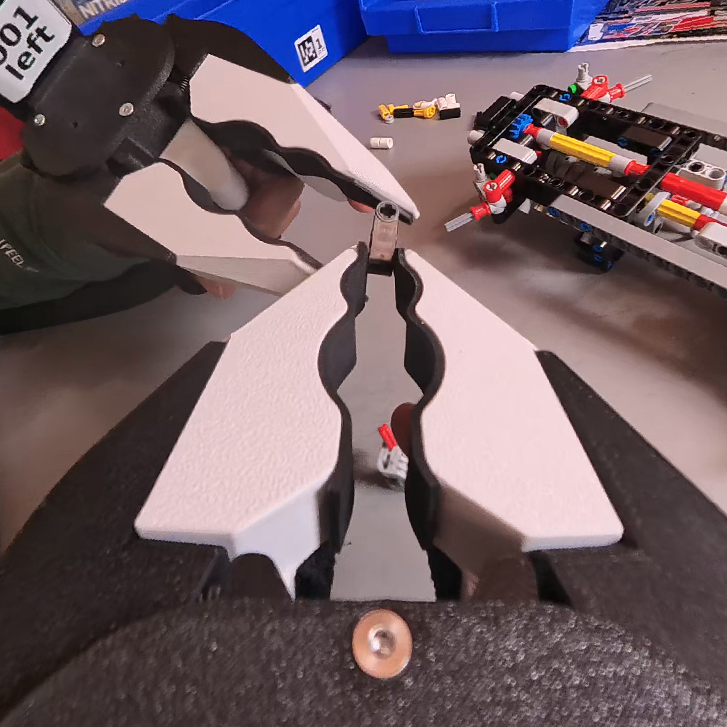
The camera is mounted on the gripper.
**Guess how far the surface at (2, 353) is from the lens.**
33.5 centimetres

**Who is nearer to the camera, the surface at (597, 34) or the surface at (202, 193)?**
the surface at (202, 193)

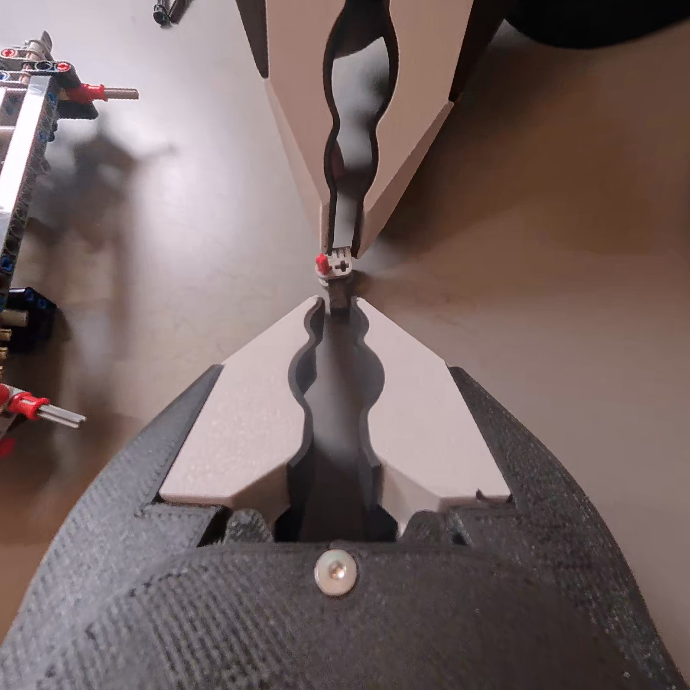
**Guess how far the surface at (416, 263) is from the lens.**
15.9 centimetres

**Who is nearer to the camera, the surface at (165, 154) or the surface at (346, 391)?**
the surface at (346, 391)

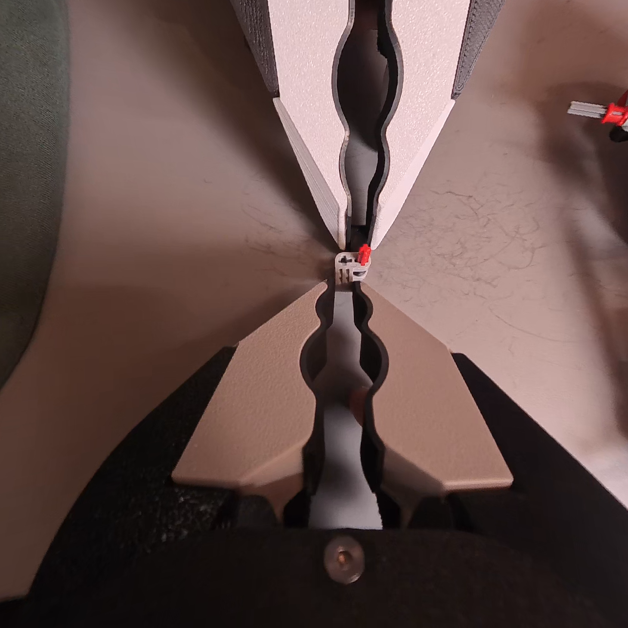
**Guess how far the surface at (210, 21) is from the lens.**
19.3 centimetres

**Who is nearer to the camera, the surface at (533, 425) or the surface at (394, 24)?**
the surface at (533, 425)

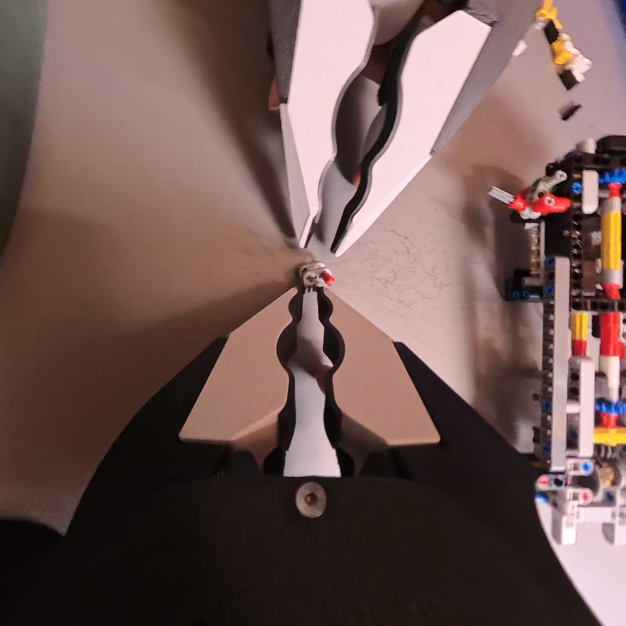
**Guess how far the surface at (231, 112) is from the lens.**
15.4 centimetres

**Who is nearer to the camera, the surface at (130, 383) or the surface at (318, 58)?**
the surface at (318, 58)

